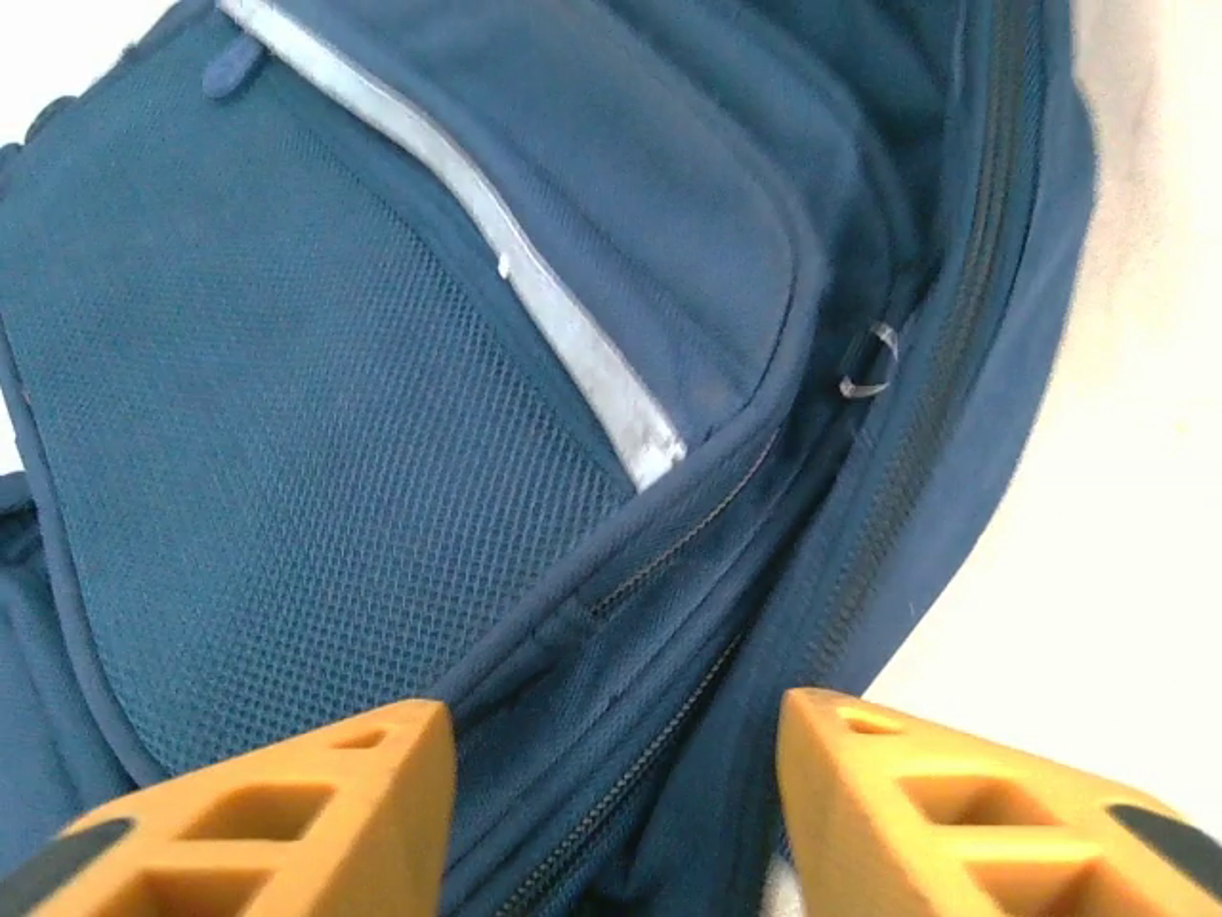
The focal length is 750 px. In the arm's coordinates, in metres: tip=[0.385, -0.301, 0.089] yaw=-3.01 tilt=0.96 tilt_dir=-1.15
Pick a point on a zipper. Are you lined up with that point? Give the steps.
Zipper: at (913, 459)
Where the gripper would land if it went straight down: (678, 749)
Gap right in the image ≈ 0.040 m
Gap up in the image ≈ 0.042 m
Image right, in the arm's axes = (cos(yaw), sin(yaw)) = (cos(-3.01), sin(-3.01)) = (-0.991, -0.131)
Image up, in the arm's axes = (-sin(yaw), cos(yaw)) = (0.131, -0.991)
Move = gap right * image right + gap up * image up = 0.040 * (-0.991, -0.131) + 0.042 * (0.131, -0.991) = (-0.034, -0.047) m
Target = tip + move = (0.385, -0.301) + (-0.034, -0.047) = (0.351, -0.348) m
Distance to move = sqrt((-0.034)^2 + (-0.047)^2) = 0.058 m
Lined up (within 0.02 m)? 0.058 >= 0.02, so no
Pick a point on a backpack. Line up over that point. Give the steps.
Backpack: at (558, 367)
Where the gripper would land if it went straight down: (678, 749)
Gap right in the image ≈ -0.015 m
Gap up in the image ≈ 0.062 m
Image right, in the arm's axes = (cos(yaw), sin(yaw)) = (cos(-3.01), sin(-3.01)) = (-0.991, -0.131)
Image up, in the arm's axes = (-sin(yaw), cos(yaw)) = (0.131, -0.991)
Move = gap right * image right + gap up * image up = -0.015 * (-0.991, -0.131) + 0.062 * (0.131, -0.991) = (0.023, -0.059) m
Target = tip + move = (0.385, -0.301) + (0.023, -0.059) = (0.408, -0.360) m
Distance to move = sqrt(0.023^2 + (-0.059)^2) = 0.063 m
Lined up to begin with (within 0.02 m)? 0.063 >= 0.02, so no
